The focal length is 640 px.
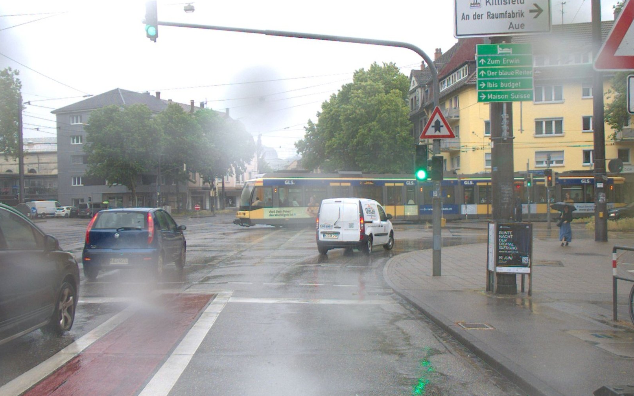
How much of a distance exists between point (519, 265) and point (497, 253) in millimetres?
443

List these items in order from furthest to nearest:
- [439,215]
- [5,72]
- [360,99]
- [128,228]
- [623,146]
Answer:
1. [5,72]
2. [360,99]
3. [623,146]
4. [439,215]
5. [128,228]

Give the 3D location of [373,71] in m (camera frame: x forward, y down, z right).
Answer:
(12.17, -2.30, 1.08)

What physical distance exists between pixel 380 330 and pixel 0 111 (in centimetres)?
7559

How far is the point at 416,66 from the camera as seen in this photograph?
1210 centimetres

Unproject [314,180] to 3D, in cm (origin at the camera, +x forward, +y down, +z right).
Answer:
(4041, -104, -14)

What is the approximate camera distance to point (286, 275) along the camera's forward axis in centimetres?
1433

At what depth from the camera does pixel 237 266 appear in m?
16.3

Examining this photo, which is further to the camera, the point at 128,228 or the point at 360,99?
the point at 360,99

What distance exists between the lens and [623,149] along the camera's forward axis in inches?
2163

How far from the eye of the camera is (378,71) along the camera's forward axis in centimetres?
1210

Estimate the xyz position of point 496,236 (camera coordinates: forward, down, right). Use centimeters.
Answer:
(1176, 69, 331)

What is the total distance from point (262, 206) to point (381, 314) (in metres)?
29.8

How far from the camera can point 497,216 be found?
38.5 ft

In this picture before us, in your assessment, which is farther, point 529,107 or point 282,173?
point 282,173

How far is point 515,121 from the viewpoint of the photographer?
11.7 meters

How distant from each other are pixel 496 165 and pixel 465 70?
5.79 feet

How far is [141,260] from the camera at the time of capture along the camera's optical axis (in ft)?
41.9

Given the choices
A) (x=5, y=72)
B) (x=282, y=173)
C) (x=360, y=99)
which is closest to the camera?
(x=282, y=173)

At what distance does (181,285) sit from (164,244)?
108 centimetres

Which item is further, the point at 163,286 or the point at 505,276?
the point at 163,286

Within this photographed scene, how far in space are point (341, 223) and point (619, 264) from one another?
11729 millimetres

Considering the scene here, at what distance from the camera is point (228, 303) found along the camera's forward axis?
396 inches
